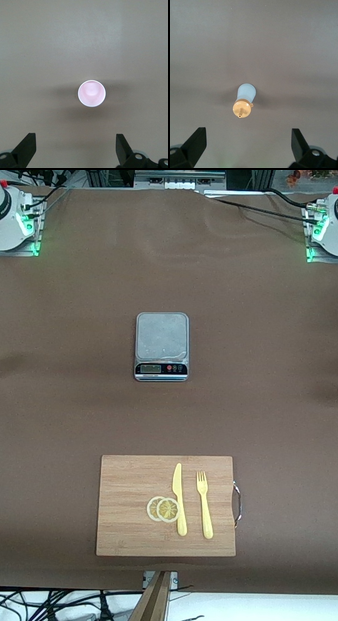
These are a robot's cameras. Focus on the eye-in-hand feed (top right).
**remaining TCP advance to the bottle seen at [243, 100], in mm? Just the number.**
261

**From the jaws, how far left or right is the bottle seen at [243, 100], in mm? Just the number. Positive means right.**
-34

